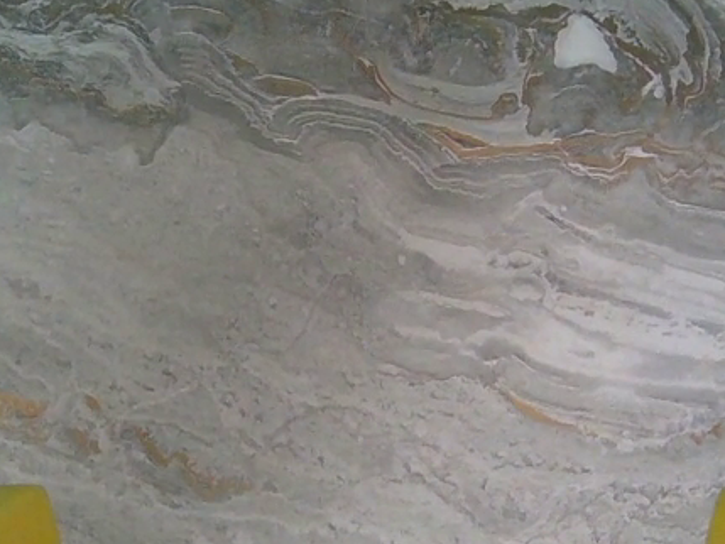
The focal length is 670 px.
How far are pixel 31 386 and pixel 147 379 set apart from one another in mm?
27

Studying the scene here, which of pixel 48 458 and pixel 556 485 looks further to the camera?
pixel 556 485

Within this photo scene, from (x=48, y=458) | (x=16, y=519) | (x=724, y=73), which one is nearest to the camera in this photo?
(x=16, y=519)

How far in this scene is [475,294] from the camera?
7.49 inches

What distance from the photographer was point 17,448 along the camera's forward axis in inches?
6.34

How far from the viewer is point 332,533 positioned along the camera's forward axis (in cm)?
17.7

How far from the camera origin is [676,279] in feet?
0.675

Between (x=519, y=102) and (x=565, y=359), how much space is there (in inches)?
3.05

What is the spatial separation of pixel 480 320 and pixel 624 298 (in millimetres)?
48

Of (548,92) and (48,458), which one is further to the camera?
(548,92)

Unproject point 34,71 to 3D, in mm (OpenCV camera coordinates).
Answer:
(-83, -51, 167)

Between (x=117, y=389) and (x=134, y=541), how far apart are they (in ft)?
0.126

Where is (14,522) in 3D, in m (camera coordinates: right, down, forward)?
(-0.045, 0.032, 0.085)

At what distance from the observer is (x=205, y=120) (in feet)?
0.578

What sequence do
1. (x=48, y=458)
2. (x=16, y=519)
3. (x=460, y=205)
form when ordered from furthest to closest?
(x=460, y=205) → (x=48, y=458) → (x=16, y=519)

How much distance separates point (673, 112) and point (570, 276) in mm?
65

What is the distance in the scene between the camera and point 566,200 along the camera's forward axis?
7.82 inches

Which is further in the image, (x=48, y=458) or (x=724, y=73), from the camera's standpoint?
(x=724, y=73)

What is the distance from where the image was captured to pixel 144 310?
0.170 meters

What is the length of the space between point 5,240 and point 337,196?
0.276 feet

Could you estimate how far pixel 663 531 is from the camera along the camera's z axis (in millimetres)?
199

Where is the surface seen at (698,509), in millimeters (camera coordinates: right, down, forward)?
(104, 74, 202)

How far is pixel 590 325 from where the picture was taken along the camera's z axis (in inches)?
7.79
